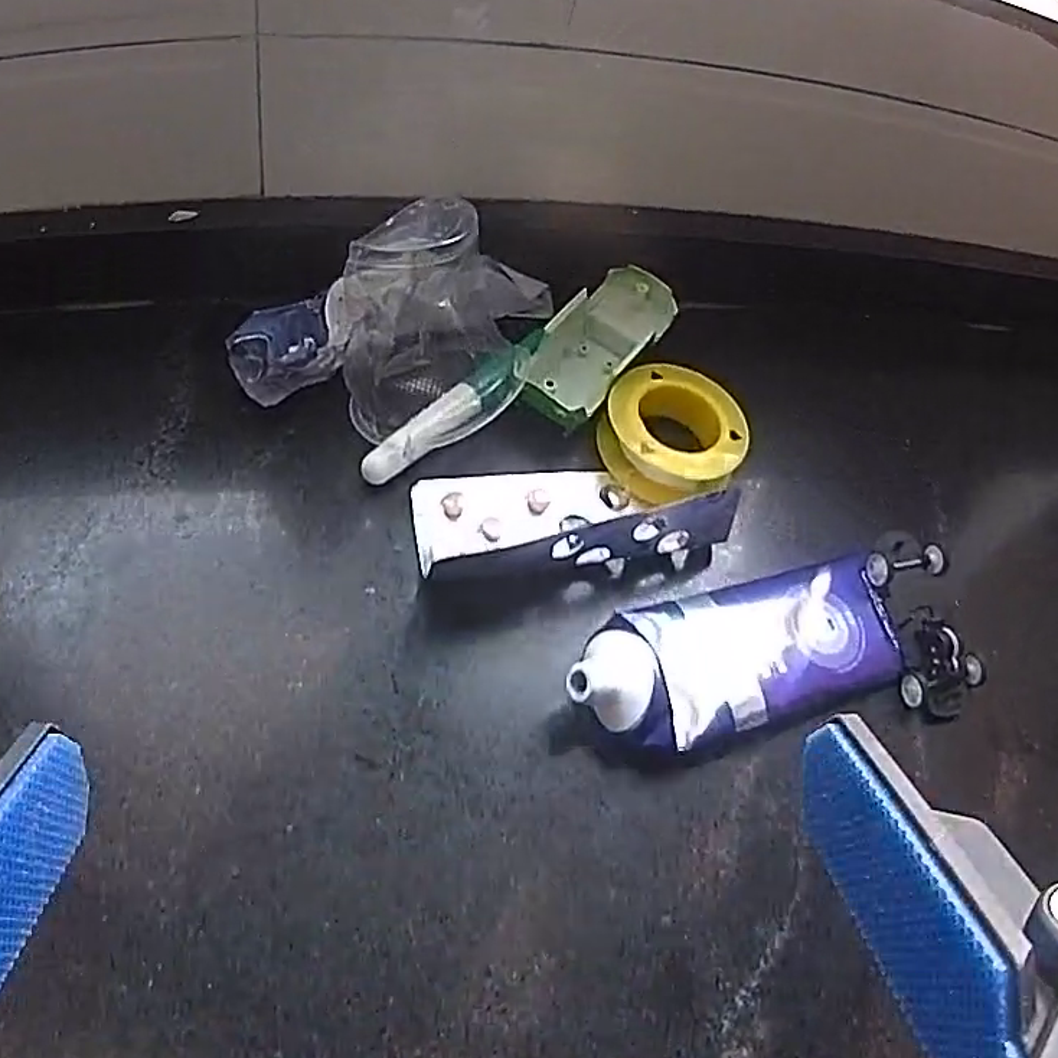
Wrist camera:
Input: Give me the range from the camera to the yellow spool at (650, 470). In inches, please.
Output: 12.2
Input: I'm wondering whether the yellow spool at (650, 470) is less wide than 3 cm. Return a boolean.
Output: false
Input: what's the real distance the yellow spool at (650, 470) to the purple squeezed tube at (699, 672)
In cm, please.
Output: 7.7
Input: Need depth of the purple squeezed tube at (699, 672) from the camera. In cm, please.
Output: 26.8
